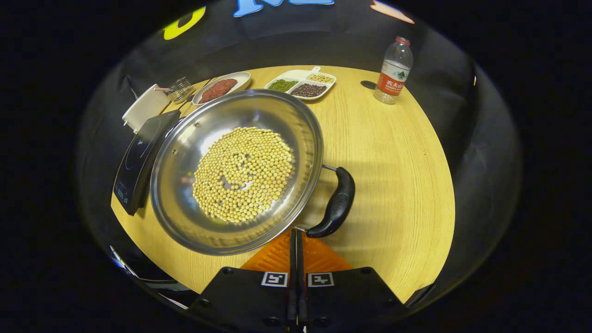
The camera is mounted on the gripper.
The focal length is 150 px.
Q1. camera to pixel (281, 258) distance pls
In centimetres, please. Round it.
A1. 9 centimetres.

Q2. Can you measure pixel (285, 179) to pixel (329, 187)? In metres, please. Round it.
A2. 0.06 metres.

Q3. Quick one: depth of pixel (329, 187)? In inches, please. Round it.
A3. 8 inches.

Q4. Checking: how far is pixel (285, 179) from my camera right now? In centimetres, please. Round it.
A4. 20 centimetres.

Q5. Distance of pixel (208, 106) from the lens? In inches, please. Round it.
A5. 9 inches.

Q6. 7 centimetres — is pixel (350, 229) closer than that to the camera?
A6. Nope.

